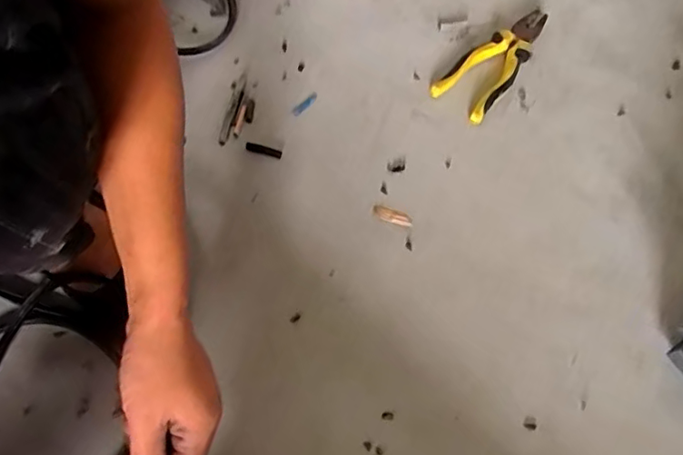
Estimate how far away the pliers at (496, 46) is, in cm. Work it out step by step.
Edges: (547, 17), (468, 115)
Real span parallel to the image plane ≈ 15.4 cm
Apparent span = √((547 - 468)² + (115 - 17)²) = 126 px
Focal length ≈ 570 px
Depth = focal length × real span / apparent span = 570 × 15.4 / 126 = 69.7 cm
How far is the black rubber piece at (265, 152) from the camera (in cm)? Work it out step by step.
Edges: (245, 146), (282, 155)
Real span parallel to the image plane ≈ 4.3 cm
Apparent span = √((282 - 245)² + (155 - 146)²) = 38 px
Depth = focal length × real span / apparent span = 570 × 4.3 / 38 = 64.5 cm
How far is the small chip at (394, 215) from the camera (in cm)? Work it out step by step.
Edges: (372, 210), (412, 223)
Real span parallel to the image plane ≈ 4.4 cm
Apparent span = √((412 - 372)² + (223 - 210)²) = 42 px
Depth = focal length × real span / apparent span = 570 × 4.4 / 42 = 59.7 cm
